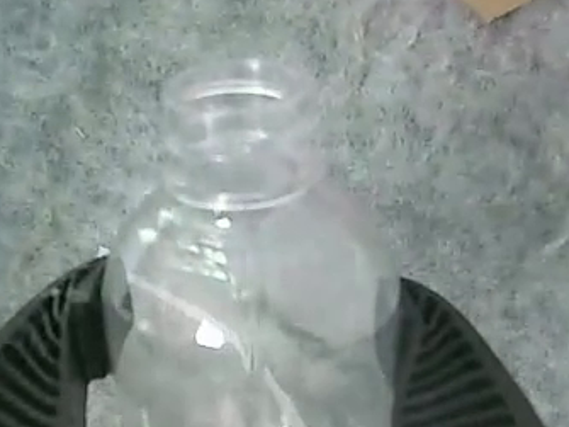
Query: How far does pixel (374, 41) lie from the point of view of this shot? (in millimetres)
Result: 238 millimetres
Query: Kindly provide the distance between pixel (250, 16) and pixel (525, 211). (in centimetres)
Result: 10.5 centimetres
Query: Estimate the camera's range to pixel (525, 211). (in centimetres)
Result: 24.1 centimetres
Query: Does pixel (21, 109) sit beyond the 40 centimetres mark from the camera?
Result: Nope
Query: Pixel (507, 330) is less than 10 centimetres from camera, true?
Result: Nope
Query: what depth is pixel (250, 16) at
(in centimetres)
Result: 23.7 centimetres
